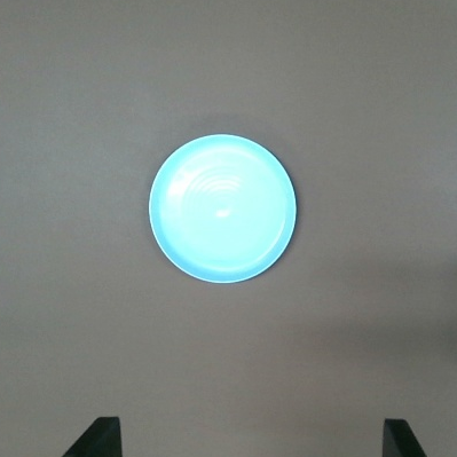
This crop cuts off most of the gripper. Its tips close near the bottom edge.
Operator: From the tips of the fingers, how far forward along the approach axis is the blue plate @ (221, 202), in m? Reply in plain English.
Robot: Approximately 0.417 m.
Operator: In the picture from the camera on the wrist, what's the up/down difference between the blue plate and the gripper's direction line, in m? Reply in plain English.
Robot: Just 0.121 m up.
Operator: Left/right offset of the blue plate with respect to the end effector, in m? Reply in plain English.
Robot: Looks like 0.065 m to the left.
